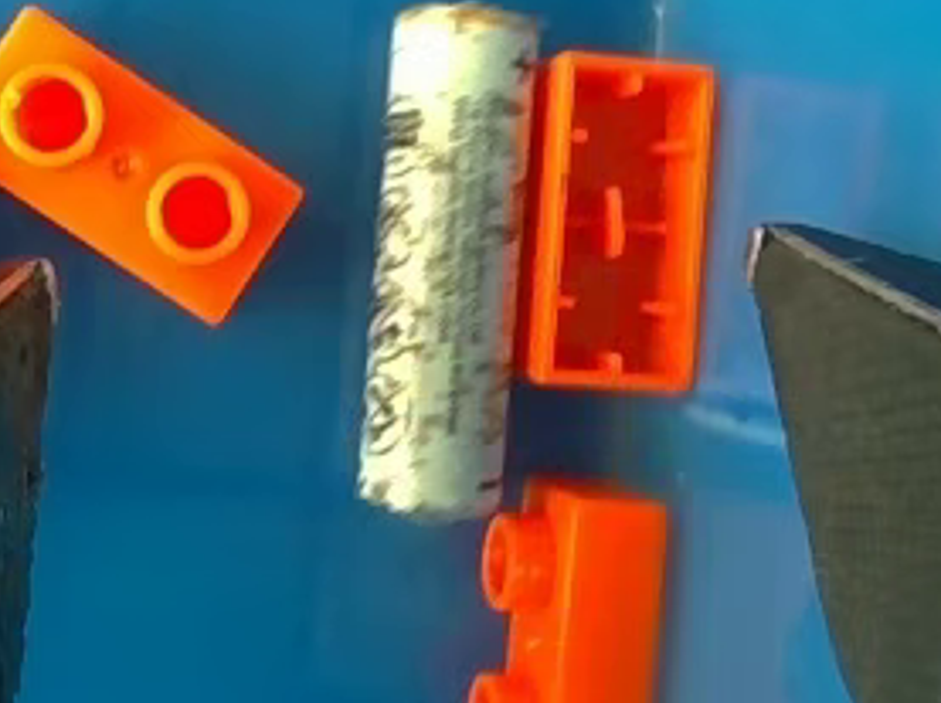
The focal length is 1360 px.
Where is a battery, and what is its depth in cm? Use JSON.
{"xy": [463, 56], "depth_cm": 12.7}
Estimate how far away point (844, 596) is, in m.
0.091
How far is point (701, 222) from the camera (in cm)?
12.8
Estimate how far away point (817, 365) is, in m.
0.097
